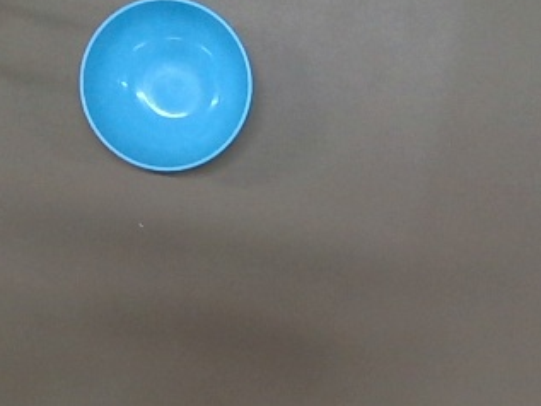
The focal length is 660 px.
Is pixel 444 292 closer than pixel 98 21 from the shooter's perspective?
No

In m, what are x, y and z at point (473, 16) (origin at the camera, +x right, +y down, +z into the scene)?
(0.172, -0.158, 0.561)

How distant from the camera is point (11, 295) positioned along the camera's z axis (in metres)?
0.588

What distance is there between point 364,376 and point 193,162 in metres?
0.250

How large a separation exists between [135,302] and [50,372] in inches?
4.08

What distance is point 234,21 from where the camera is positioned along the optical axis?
0.558 m

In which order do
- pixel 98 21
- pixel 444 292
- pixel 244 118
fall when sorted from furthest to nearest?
pixel 444 292
pixel 98 21
pixel 244 118

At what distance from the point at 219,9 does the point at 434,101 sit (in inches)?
7.86

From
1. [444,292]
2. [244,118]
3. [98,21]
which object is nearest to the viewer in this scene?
[244,118]

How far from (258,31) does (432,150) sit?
7.15 inches

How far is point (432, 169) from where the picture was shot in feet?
1.896

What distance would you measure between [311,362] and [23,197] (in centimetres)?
29.6

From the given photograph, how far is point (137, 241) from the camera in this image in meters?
0.582

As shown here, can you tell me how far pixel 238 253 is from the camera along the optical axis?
58.5cm

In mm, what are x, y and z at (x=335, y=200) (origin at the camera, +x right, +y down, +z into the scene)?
(56, -2, 580)

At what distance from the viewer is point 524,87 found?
22.42 inches

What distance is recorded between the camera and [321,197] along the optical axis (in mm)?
580

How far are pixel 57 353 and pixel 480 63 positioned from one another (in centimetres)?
45.3

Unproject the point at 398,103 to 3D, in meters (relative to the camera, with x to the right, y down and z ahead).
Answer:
(0.110, -0.086, 0.570)

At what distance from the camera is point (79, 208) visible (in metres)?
0.578

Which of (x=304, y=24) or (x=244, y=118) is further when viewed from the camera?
(x=304, y=24)

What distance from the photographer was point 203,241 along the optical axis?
22.96 inches
